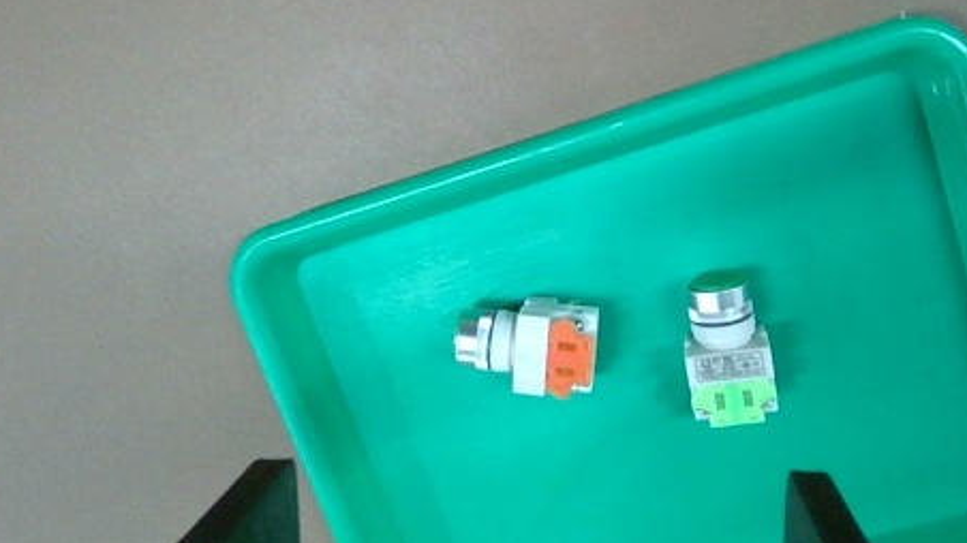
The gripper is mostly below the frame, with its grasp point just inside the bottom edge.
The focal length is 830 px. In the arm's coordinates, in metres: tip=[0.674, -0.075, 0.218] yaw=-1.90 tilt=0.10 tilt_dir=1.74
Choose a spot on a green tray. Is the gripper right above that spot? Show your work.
Green tray: at (529, 541)
Where the gripper would land: (614, 274)
Gap right in the picture ≈ -0.045 m
Gap up in the picture ≈ -0.138 m
Picture right, in the arm's axes = (cos(yaw), sin(yaw)) = (cos(-1.90), sin(-1.90)) = (-0.323, -0.946)
Picture up, in the arm's axes = (-sin(yaw), cos(yaw)) = (0.946, -0.323)
Move = gap right * picture right + gap up * picture up = -0.045 * (-0.323, -0.946) + (-0.138) * (0.946, -0.323) = (-0.116, 0.087) m
New position = tip + move = (0.674, -0.075) + (-0.116, 0.087) = (0.558, 0.012) m
Length of the move = sqrt((-0.116)^2 + 0.087^2) = 0.145 m
Lined up (within 0.02 m)? 0.145 >= 0.02, so no
